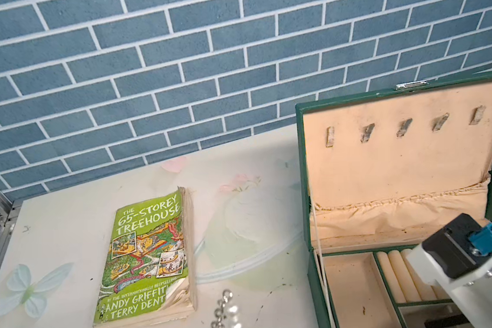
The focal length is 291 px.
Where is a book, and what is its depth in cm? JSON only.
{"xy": [145, 263], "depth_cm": 41.6}
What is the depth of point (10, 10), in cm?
42.7
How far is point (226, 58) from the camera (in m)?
0.547
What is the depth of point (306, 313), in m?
0.373
